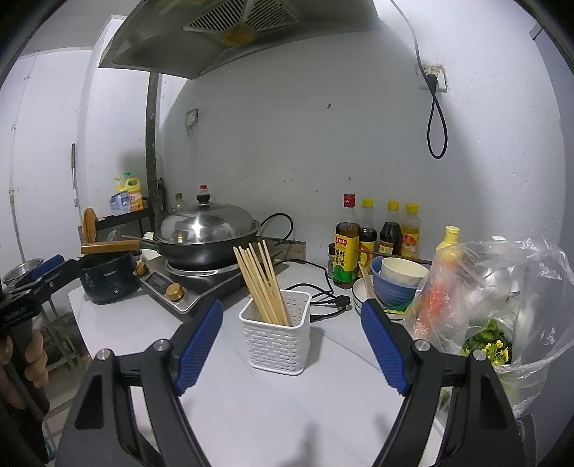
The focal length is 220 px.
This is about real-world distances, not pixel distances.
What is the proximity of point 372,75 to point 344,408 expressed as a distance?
0.818m

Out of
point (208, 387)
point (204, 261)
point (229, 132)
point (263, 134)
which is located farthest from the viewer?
point (229, 132)

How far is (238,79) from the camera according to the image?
0.714 metres

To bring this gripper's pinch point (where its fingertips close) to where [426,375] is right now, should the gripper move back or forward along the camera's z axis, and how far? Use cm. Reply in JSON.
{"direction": "back", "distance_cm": 7.4}

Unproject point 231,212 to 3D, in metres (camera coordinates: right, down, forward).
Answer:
(-0.164, -0.077, 0.592)

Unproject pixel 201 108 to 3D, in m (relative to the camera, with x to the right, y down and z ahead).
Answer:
(-0.423, -0.626, 0.848)

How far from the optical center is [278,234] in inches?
32.54

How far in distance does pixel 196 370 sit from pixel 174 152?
1.236 meters

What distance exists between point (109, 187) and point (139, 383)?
1.336m

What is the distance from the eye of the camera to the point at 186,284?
1.597 ft

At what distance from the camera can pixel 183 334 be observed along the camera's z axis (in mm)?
78

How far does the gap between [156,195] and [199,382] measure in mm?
1086

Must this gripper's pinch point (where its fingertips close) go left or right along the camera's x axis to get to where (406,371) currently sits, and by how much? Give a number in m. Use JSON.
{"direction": "right", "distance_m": 0.042}

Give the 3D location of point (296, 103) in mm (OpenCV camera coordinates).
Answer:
(22, -465, 644)

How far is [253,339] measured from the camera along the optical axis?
12.58 inches

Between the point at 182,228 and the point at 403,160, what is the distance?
2.083 ft

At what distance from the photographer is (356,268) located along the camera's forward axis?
0.605m

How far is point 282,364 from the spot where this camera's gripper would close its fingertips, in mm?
260

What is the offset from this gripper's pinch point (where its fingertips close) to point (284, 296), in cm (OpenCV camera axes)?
(-1.2, 6.6, 26.5)

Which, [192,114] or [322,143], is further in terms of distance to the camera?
[192,114]

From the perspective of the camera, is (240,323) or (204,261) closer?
(240,323)

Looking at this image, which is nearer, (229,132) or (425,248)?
(425,248)

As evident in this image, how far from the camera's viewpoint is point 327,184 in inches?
26.86

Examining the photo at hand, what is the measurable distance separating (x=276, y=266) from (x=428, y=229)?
1.717 ft

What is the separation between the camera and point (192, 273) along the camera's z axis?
520mm

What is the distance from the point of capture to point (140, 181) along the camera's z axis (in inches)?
41.44

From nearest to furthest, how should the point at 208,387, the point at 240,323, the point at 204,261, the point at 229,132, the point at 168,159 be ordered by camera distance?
1. the point at 208,387
2. the point at 240,323
3. the point at 204,261
4. the point at 229,132
5. the point at 168,159
